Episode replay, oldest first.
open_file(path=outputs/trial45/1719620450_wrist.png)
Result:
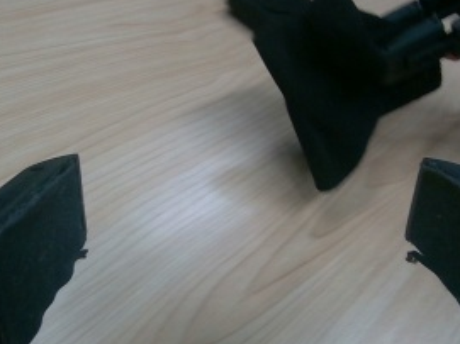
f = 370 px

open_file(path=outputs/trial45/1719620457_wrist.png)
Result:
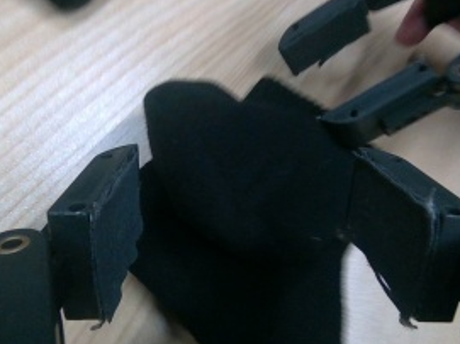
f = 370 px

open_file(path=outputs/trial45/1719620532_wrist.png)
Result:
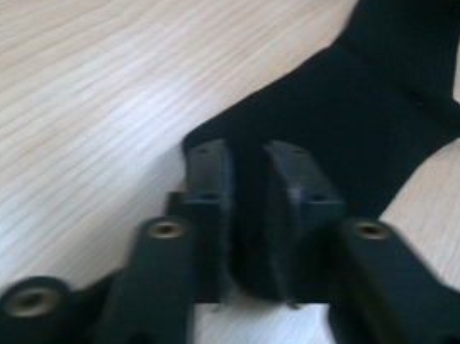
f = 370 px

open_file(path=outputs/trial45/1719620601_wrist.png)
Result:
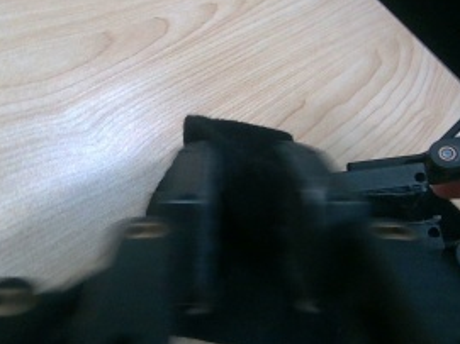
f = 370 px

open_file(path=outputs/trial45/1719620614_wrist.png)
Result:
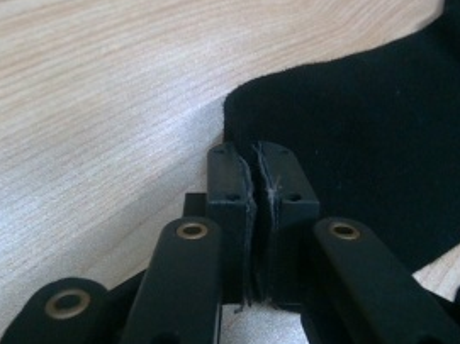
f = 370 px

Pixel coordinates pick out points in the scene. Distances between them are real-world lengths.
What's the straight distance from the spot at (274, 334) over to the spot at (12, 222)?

75 mm

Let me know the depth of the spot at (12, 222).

95 mm

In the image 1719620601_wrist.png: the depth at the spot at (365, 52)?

329 mm

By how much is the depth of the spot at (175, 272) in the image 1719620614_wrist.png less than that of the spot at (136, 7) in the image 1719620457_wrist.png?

116 mm

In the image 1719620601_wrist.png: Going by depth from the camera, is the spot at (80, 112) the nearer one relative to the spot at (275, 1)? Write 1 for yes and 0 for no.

1

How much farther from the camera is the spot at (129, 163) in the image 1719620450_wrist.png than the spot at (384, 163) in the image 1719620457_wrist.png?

117 mm

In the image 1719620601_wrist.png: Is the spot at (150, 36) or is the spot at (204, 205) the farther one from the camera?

the spot at (150, 36)

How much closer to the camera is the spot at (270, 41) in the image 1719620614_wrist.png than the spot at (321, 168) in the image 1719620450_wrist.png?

46 mm

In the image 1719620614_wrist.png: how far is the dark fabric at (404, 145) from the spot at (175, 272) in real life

96 mm

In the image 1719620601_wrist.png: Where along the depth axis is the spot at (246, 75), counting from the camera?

238 mm

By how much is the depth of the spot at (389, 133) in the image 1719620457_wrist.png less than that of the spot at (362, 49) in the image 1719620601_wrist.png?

185 mm

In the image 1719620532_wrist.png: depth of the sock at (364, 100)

199 mm

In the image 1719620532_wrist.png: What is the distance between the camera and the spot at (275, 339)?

132 mm

